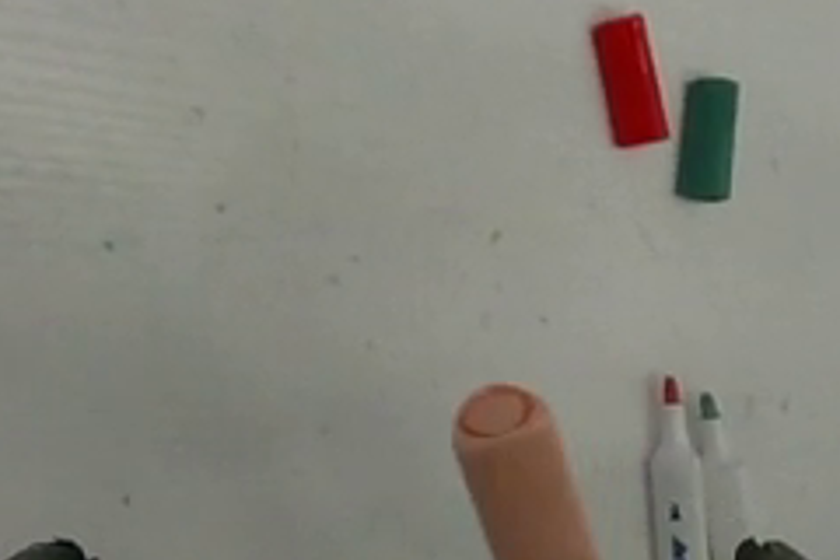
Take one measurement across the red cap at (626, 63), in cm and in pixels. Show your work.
Real size ~ 3.0 cm
Endpoints: (618, 20), (643, 144)
Size in pixels = sqrt((643 - 618)**2 + (144 - 20)**2) = 126 px
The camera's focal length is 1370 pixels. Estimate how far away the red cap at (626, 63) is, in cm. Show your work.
Depth = focal length * real size / size in pixels = 1370 * 3.0 / 126 = 32.6 cm
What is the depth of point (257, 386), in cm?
27.0
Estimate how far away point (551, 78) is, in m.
0.317
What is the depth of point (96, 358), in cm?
24.8
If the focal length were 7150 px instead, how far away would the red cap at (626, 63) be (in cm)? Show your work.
Depth = focal length * real size / size in pixels = 7150 * 3.0 / 126 = 170.2 cm
